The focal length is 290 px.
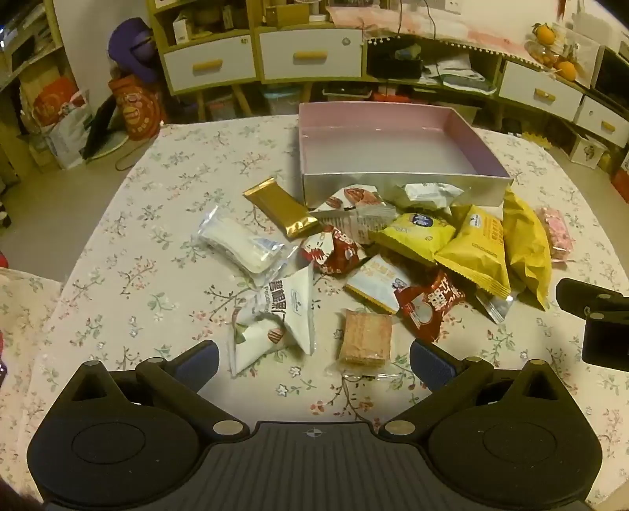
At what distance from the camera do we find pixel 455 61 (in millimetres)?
832

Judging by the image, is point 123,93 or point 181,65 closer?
point 181,65

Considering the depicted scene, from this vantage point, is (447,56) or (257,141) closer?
(257,141)

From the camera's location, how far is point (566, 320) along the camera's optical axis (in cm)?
22.1

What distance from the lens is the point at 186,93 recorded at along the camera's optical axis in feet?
3.260

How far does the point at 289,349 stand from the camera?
0.755ft

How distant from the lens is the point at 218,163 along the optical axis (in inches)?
15.47

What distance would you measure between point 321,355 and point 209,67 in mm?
1142

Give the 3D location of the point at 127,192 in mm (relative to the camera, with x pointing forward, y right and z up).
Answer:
(372, -288, 123)

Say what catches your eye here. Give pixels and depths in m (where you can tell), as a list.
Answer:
- floral cloth (157, 177): 0.385 m
- gold bar (281, 208): 0.314 m
- white triangular pack (275, 326): 0.210 m
- clear white packet (242, 245)
- wafer pack (365, 340): 0.210 m

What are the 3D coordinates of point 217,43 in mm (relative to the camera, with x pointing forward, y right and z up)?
(788, -359, 837)

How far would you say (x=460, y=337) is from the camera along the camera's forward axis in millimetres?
224

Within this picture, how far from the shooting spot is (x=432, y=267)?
0.776ft

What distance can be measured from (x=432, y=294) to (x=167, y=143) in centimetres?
49.4

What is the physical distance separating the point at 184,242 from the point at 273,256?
0.391 feet

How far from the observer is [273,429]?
0.061 meters

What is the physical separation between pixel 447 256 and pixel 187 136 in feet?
1.531

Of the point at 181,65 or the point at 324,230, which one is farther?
the point at 181,65
